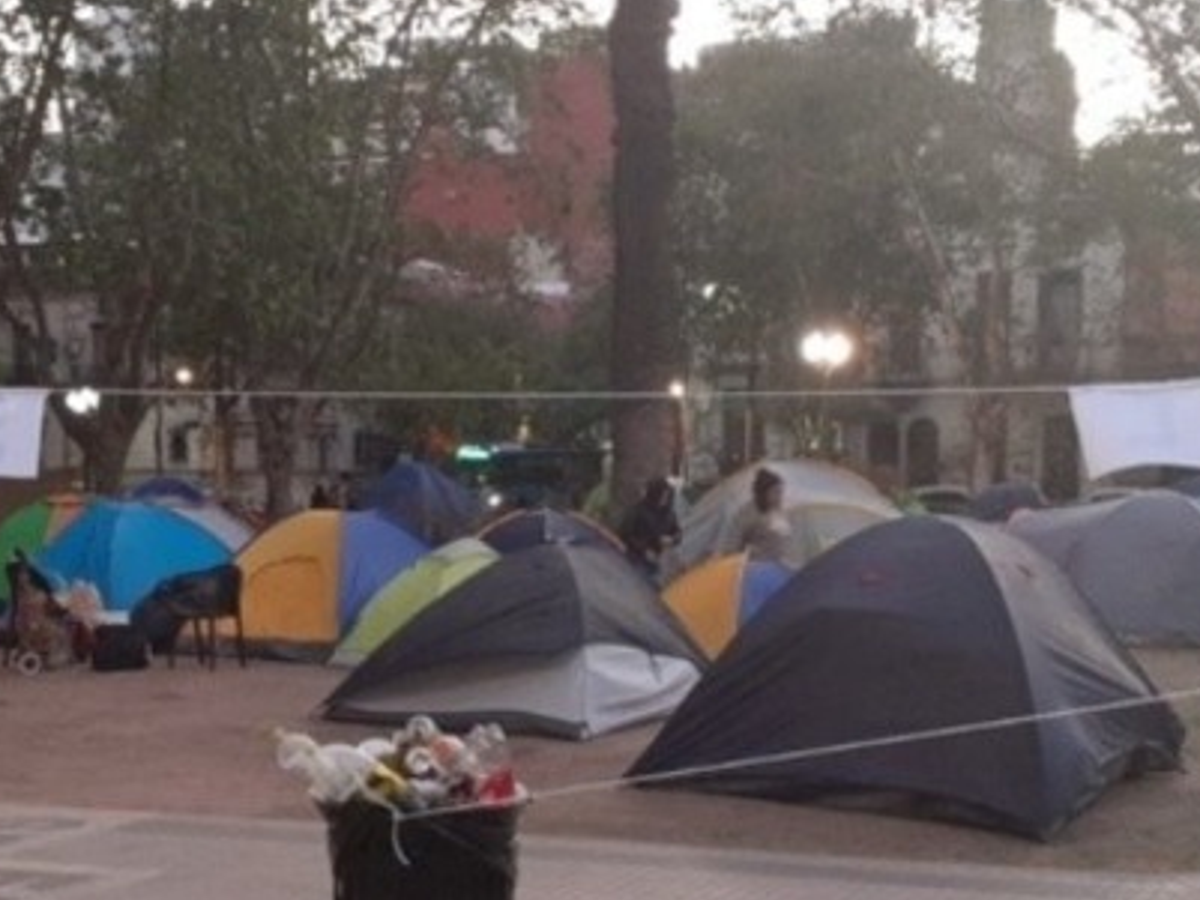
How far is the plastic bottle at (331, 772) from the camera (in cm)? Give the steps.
Endpoints: (275, 756), (376, 756)
True span ≈ 25.4 cm
Span in pixels = 376 − 275 = 101 px
Focal length ≈ 2130 px
Depth = focal length × true span ÷ span in pixels = 2130 × 25.4 ÷ 101 = 535.7 cm
